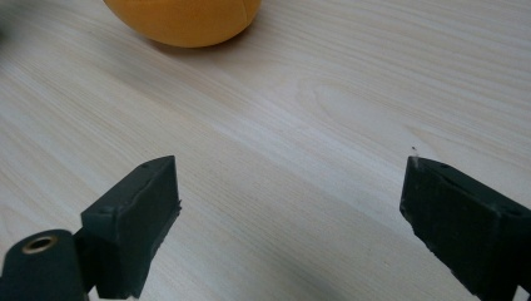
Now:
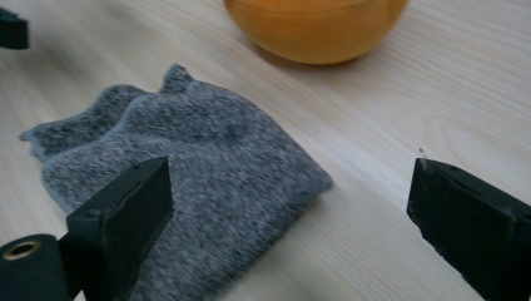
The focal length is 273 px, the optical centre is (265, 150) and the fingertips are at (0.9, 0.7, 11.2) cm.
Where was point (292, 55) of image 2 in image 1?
[171, 41]
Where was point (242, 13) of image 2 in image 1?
[114, 4]
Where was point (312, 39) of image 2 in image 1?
[178, 21]
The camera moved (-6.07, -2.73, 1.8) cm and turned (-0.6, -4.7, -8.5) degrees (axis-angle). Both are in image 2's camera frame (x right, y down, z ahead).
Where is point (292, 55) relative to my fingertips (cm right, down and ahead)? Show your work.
In image 1: (171, 41)
Lens distortion: small
Without the rotation = (171, 41) rotated by (0.6, 4.7, 8.5) degrees = (212, 29)
Parallax in x = 212 - 292 = -80 px
Pixels from centre = 212 - 265 = -53 px
Depth = (focal length * move right - pixels from centre * move ahead) / parallax = (273 * (-6.07) - (-53) * 1.8) / (-80) = (-1657.11 - (-95.4)) / (-80) = -1561.71 / (-80) = 19.5 cm
Right of the camera = (x - centre x) * depth / focal length = (292 - 265) * 19.5 / 273 = 1.9 cm
Down from the camera = (y - centre y) * depth / focal length = (55 - 150) * 19.5 / 273 = -6.8 cm
From the fingertips = (right, down, depth) - fingertips = (1.9, -6.8, 19.5) - (0.9, 0.7, 11.2) = (1.0, -7.5, 8.3) cm
Between the fingers? no
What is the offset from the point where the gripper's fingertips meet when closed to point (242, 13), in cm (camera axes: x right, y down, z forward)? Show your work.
In image 1: (114, 4)
Lens distortion: small
Without the rotation = (114, 4) rotated by (0.6, 4.7, 8.5) degrees = (163, -13)
Parallax in x = 163 - 242 = -79 px
Pixels from centre = 163 - 265 = -102 px
Depth = (focal length * move right - pixels from centre * move ahead) / parallax = (273 * (-6.07) - (-102) * 1.8) / (-79) = (-1657.11 - (-183.6)) / (-79) = -1473.51 / (-79) = 18.7 cm
Right of the camera = (x - centre x) * depth / focal length = (242 - 265) * 18.7 / 273 = -1.6 cm
Down from the camera = (y - centre y) * depth / focal length = (13 - 150) * 18.7 / 273 = -9.4 cm
From the fingertips = (right, down, depth) - fingertips = (-1.6, -9.4, 18.7) - (0.9, 0.7, 11.2) = (-2.5, -10.1, 7.5) cm
Between the fingers? no
